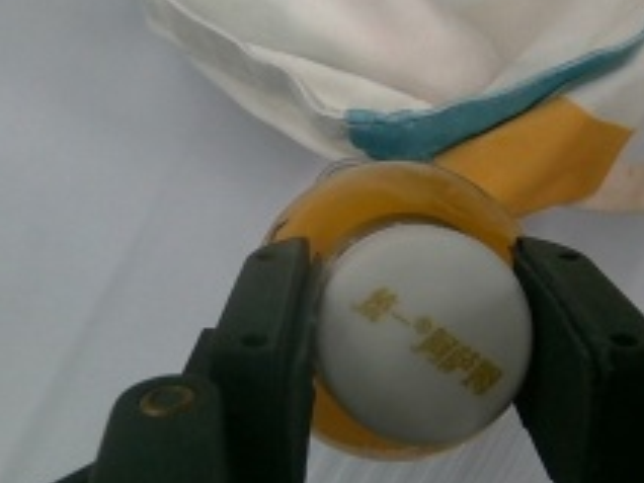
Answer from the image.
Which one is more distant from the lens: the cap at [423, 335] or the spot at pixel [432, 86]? The spot at pixel [432, 86]
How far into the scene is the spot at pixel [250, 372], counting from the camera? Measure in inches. 3.0 in
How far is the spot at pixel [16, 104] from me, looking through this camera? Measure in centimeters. 26.9 cm
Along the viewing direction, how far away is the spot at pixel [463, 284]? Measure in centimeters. 9.0 cm
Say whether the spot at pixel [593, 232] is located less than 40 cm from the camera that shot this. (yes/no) Yes
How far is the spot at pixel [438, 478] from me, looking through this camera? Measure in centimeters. 26.9 cm
